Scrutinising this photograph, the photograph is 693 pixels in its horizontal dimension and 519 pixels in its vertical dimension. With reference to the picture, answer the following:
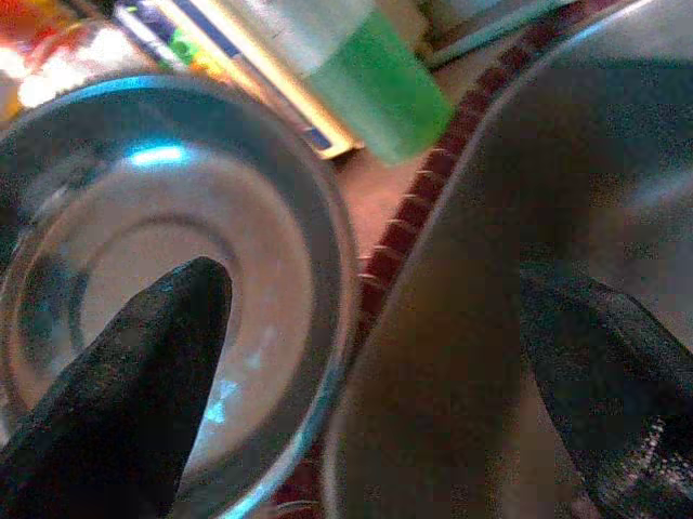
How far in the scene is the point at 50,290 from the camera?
190mm

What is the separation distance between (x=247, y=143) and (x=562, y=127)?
0.725 feet

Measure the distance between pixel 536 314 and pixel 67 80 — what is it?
37.3cm

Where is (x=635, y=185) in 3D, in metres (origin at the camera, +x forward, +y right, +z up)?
(0.299, 0.199, 0.048)

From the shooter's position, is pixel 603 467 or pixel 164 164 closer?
pixel 603 467

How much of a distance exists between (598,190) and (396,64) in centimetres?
16.9

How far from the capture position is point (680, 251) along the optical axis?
0.922 ft

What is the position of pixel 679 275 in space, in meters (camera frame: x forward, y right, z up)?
(0.274, 0.211, -0.012)

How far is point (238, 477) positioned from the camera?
143 mm

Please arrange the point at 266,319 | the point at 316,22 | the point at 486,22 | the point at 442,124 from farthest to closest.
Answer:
the point at 486,22 → the point at 442,124 → the point at 316,22 → the point at 266,319

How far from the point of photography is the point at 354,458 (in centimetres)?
20.8

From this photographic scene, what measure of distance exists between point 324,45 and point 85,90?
13.0 cm

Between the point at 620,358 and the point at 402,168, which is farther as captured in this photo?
the point at 402,168

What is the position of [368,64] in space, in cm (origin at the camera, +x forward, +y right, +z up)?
(25.7, 1.3, 11.3)

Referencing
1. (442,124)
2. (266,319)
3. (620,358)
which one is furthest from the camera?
(442,124)

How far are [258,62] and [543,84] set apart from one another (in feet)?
0.613

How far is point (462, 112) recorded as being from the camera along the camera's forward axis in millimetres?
292

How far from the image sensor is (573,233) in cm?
31.4

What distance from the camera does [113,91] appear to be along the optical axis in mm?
171

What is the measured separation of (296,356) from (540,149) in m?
0.228

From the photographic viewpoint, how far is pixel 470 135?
0.939 ft

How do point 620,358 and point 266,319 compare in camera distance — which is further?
point 266,319

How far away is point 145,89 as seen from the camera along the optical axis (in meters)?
0.169
